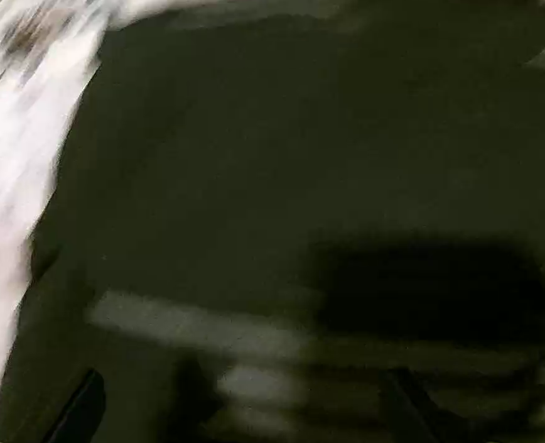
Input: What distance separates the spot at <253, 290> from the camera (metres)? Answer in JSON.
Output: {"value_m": 0.161}
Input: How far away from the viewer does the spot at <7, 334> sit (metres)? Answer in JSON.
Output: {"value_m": 0.177}
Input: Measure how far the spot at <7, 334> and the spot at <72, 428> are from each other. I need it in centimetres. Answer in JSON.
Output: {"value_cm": 14.7}
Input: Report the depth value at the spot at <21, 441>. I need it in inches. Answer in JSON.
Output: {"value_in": 2.4}
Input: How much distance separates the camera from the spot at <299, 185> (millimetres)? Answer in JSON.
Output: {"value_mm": 179}
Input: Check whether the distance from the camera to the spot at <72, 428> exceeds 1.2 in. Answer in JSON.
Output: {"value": true}
